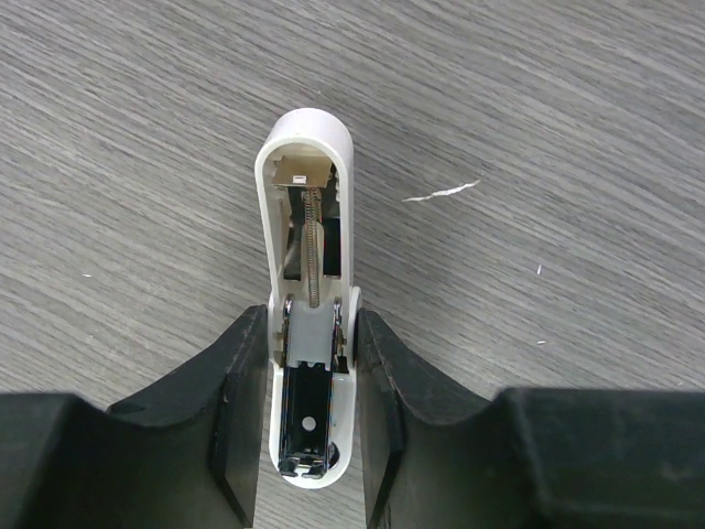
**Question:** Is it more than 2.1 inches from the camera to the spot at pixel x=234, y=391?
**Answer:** yes

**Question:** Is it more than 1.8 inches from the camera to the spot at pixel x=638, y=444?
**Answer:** no

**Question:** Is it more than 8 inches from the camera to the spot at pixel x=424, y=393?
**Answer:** no

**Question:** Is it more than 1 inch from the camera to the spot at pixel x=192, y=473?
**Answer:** yes

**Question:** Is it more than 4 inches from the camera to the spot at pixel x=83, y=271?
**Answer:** yes

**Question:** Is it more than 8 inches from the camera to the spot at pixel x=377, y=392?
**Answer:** no

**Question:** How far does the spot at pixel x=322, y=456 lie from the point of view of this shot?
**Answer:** approximately 5.8 inches

